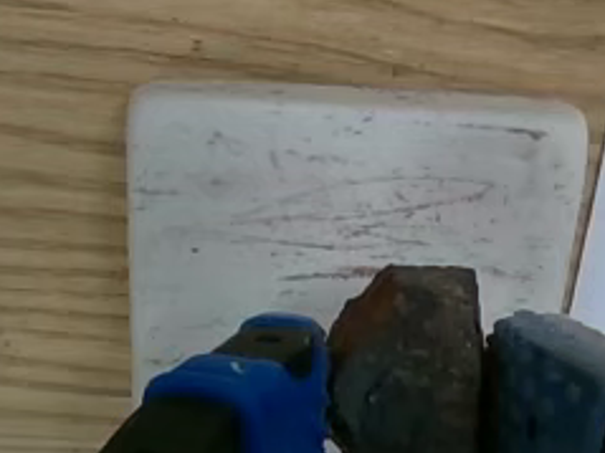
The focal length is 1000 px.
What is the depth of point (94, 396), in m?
0.154
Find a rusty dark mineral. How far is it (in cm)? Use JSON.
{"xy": [403, 345], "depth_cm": 13.0}
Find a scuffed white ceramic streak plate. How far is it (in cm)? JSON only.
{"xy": [274, 193], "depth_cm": 13.0}
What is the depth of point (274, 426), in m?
0.118
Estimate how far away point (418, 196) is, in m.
0.131
